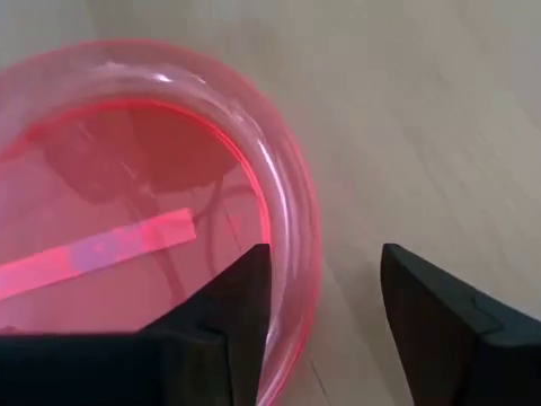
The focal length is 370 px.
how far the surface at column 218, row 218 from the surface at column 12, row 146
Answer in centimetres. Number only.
8.8

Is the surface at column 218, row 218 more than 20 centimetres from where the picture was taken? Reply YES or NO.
NO

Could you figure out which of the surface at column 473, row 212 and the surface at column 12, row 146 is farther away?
surface at column 12, row 146

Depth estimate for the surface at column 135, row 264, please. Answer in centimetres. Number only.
12.6

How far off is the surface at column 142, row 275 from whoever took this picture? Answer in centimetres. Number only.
12.5

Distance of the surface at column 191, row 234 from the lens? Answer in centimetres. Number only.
12.7

